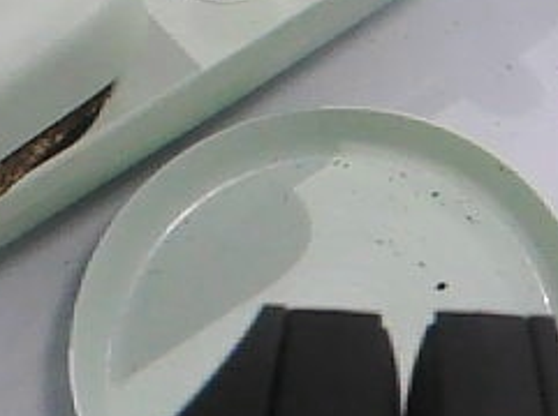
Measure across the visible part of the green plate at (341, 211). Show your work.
Real size ≈ 18.1 cm
Opposite edges: (71, 318), (553, 215)
Size in pixels = √((553 - 71)² + (318 - 215)²) = 493 px
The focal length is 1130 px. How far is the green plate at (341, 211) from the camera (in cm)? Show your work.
Distance from the camera = focal length · real size / size in pixels = 1130 · 18.1 / 493 = 41.5 cm
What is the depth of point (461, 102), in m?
0.486
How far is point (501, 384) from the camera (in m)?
0.101
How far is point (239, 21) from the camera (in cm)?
42.8
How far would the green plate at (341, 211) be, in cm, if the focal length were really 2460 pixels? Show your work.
Distance from the camera = focal length · real size / size in pixels = 2460 · 18.1 / 493 = 90.3 cm
